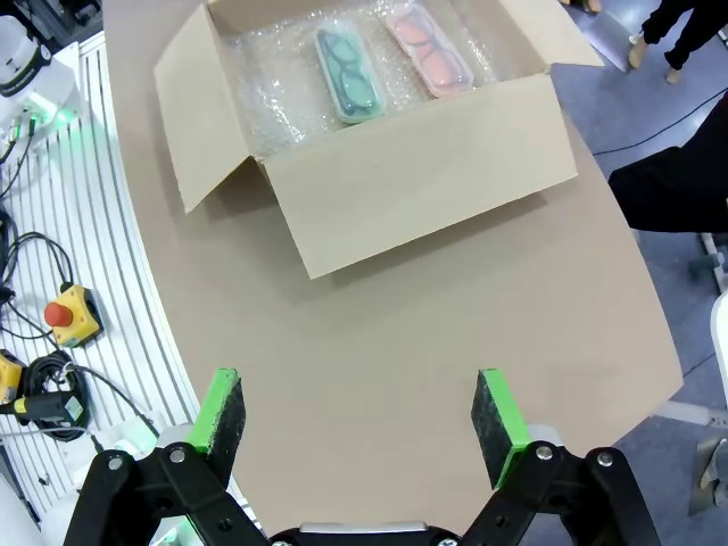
Input: how far between the spot at column 328, row 477 and the spot at column 342, row 478
Give it in cm.
Output: 1.7 cm
Input: Estimate the camera's range to the spot at column 56, row 179. Give it in cm.
Output: 62.7 cm
Input: Range to the spot at column 172, row 263 (cm)?
Output: 46.6 cm
Input: depth from camera for the spot at column 542, row 203
Give it in cm.
Output: 49.0 cm
Input: From this vantage point, how far off is the spot at column 342, row 478 (cm)?
Output: 43.8 cm
Input: Please compute the straight-line distance between the spot at column 56, row 179 and the spot at column 121, row 94. Give it in cm.
Output: 27.8 cm
Input: Please estimate how far the spot at column 172, row 263 lies from the spot at column 668, row 348. Give it in cm.
Output: 67.5 cm
